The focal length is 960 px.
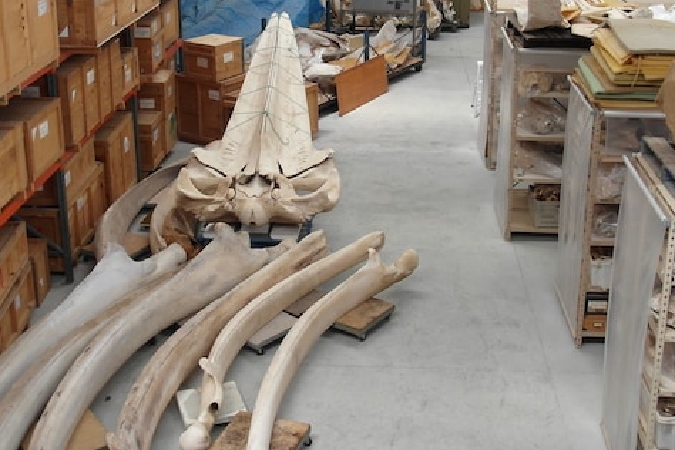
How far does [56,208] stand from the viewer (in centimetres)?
770

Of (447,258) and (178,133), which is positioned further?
(178,133)

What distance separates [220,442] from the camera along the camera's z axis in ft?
18.3

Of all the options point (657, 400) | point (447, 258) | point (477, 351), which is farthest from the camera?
point (447, 258)

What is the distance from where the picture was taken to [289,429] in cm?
566

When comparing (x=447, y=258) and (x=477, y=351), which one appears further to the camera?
(x=447, y=258)

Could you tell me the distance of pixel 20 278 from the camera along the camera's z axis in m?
6.80

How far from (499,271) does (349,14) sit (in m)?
9.64

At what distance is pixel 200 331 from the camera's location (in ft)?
20.7

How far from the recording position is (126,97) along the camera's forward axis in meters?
9.11

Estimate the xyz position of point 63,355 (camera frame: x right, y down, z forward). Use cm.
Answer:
(-164, 78, 593)

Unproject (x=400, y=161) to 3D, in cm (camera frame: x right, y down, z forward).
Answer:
(71, -71, 1066)

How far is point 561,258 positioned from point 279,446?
2.86 m

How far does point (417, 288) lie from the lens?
7694 mm

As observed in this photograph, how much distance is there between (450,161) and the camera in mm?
10676

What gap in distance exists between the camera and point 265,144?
821cm

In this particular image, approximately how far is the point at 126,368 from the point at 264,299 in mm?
1014

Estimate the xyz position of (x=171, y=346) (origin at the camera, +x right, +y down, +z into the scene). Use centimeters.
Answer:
(-103, 76, 611)

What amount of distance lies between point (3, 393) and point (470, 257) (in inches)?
159

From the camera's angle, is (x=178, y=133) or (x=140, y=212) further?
(x=178, y=133)

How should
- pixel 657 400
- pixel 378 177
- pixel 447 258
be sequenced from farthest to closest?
pixel 378 177 → pixel 447 258 → pixel 657 400

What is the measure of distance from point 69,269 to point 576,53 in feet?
14.4

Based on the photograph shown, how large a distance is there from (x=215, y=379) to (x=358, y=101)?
24.5ft
